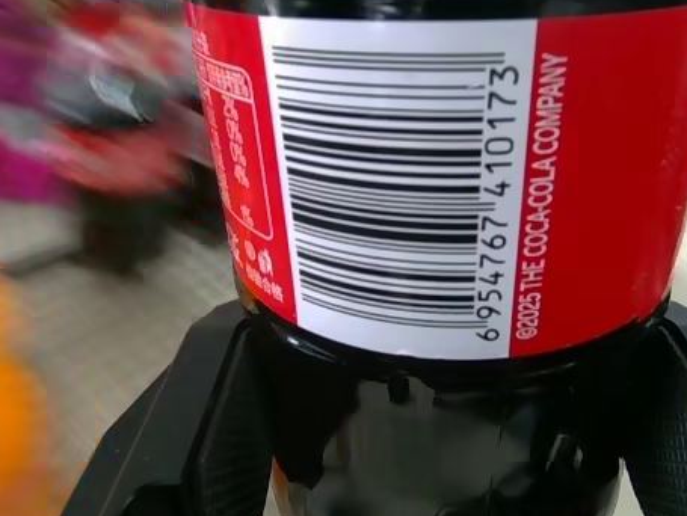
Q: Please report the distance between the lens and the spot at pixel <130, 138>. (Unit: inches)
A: The camera is 12 inches from the spot at pixel <130, 138>.
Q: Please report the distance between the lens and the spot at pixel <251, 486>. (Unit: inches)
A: The camera is 3 inches from the spot at pixel <251, 486>.
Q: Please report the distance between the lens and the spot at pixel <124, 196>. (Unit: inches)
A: The camera is 12 inches from the spot at pixel <124, 196>.
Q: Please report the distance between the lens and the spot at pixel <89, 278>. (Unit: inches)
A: The camera is 14 inches from the spot at pixel <89, 278>.
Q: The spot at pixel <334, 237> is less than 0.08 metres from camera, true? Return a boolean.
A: true
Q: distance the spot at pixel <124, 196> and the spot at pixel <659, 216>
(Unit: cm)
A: About 29 centimetres, straight-line.
